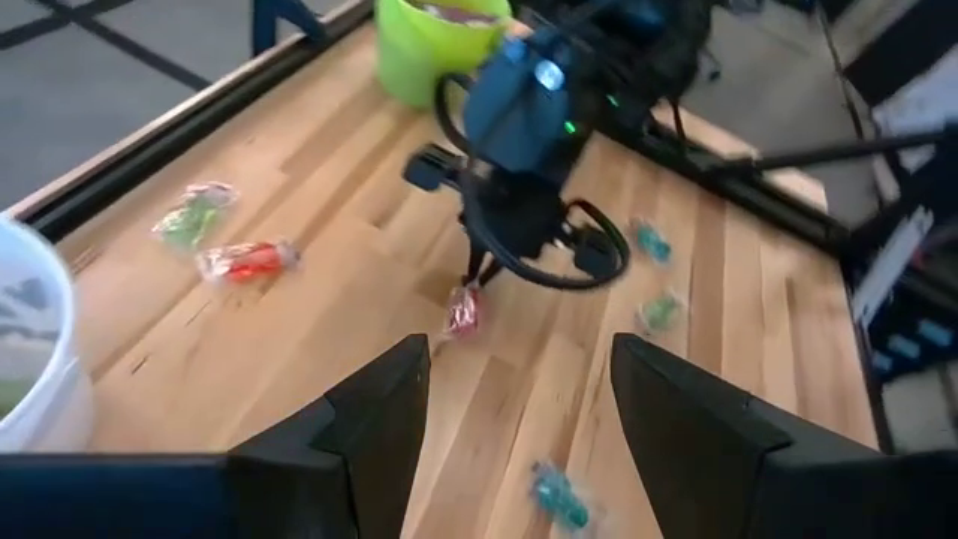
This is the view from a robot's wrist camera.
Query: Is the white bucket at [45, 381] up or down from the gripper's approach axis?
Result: Down.
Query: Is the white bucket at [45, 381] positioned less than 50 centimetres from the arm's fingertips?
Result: Yes.
